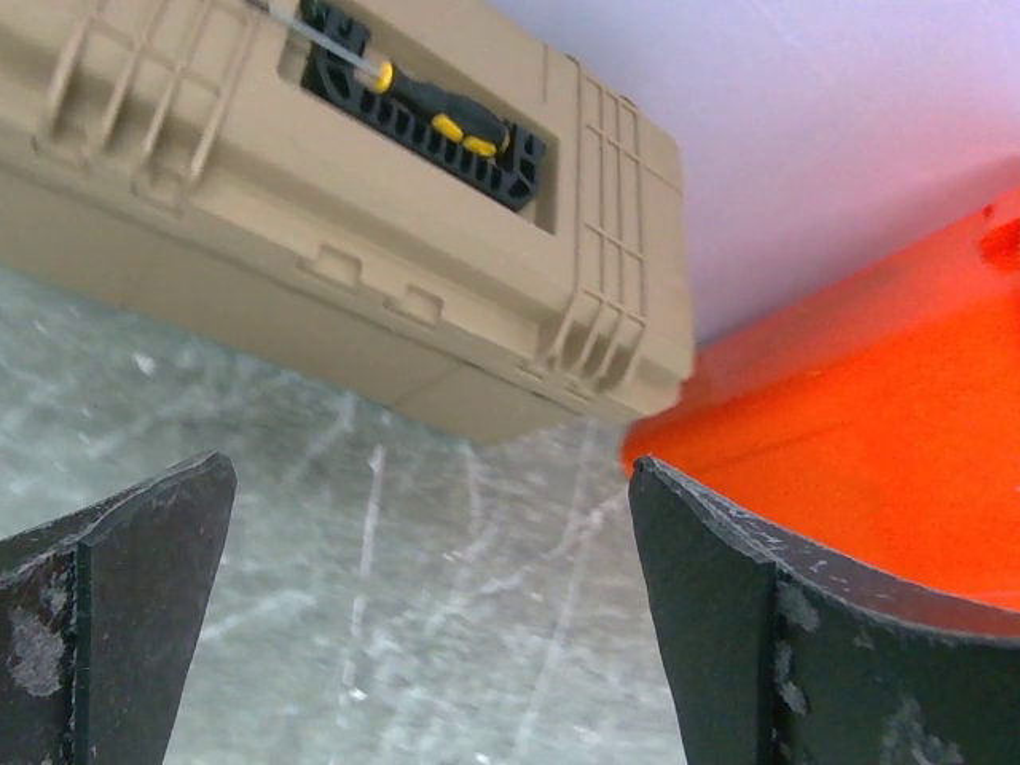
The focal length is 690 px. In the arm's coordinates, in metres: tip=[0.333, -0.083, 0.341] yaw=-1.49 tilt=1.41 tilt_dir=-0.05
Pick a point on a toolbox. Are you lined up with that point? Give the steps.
Toolbox: at (174, 168)
Spot straight below the gripper: (96, 628)
Gap right in the image ~ -0.047 m, after correcting for the viewing angle (in raw pixels, the point is right of the landing spot)
Gap up in the image ~ 0.161 m
Image right, in the arm's axes = (cos(yaw), sin(yaw)) = (cos(-1.49), sin(-1.49)) = (0.081, -0.997)
Image up, in the arm's axes = (-sin(yaw), cos(yaw)) = (0.997, 0.081)
Move = gap right * image right + gap up * image up = -0.047 * (0.081, -0.997) + 0.161 * (0.997, 0.081) = (0.157, 0.060) m
Target = tip + move = (0.333, -0.083) + (0.157, 0.060) = (0.490, -0.023) m
Length of the move = sqrt(0.157**2 + 0.060**2) = 0.168 m
Lined up (within 0.02 m)? 0.168 >= 0.02, so no
